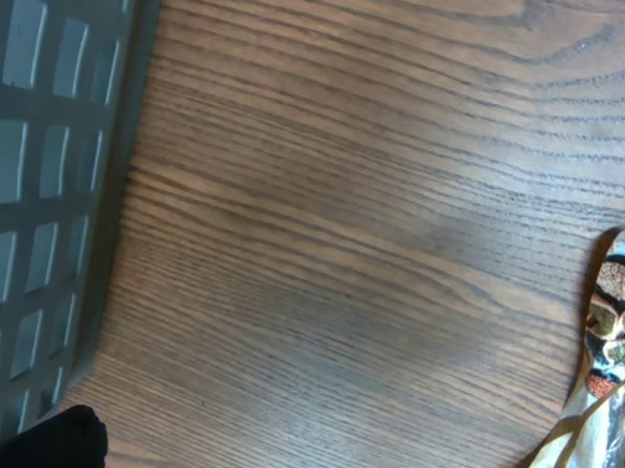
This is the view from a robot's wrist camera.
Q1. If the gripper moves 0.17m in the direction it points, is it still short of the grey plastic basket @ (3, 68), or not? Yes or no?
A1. no

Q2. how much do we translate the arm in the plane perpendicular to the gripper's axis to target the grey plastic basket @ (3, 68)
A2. left by 0.10m, up by 0.06m

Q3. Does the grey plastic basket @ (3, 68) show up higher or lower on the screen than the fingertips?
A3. higher

